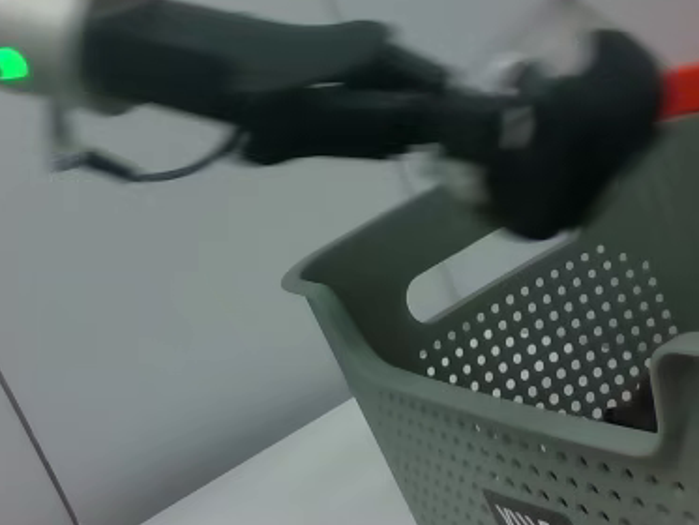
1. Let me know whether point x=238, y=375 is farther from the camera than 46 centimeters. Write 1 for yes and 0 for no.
1
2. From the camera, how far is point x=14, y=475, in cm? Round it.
Close to 87 centimeters.
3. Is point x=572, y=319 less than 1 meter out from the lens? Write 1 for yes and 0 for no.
1
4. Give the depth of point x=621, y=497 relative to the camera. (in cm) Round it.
Close to 36 centimeters.
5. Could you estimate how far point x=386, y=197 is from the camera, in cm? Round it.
Maybe 95 centimeters.
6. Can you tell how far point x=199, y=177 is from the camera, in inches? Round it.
The depth is 35 inches.
